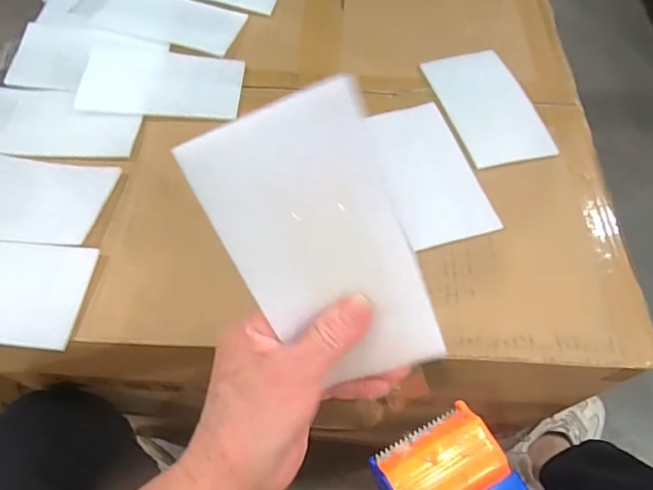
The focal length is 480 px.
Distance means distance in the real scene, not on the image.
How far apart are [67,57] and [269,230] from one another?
377 millimetres

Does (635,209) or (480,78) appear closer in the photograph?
(480,78)

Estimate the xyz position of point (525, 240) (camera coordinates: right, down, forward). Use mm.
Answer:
(159, -4, 380)

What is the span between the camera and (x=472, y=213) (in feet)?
1.279

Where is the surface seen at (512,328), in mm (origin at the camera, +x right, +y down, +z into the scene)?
(133, 60, 342)

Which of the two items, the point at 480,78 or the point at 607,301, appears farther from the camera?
the point at 480,78

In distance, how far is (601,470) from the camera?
58.3 centimetres

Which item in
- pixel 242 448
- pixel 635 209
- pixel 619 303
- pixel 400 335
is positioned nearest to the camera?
pixel 242 448

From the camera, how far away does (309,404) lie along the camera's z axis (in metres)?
0.220

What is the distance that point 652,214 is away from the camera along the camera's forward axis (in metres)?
1.022

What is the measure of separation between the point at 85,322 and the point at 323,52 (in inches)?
13.71

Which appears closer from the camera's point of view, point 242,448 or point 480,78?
point 242,448

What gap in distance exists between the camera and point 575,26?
1.356 meters

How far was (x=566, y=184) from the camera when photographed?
0.408 metres

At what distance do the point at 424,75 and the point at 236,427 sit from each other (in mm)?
400

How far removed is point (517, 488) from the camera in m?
0.220

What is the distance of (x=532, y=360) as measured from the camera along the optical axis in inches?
13.17

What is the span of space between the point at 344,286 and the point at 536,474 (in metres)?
0.661

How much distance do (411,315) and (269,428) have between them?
85mm

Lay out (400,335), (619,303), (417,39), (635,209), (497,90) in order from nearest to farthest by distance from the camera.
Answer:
(400,335) < (619,303) < (497,90) < (417,39) < (635,209)

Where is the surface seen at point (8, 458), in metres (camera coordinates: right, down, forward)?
(-0.271, 0.183, 0.407)

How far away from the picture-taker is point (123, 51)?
470mm

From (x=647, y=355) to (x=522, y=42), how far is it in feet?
1.146
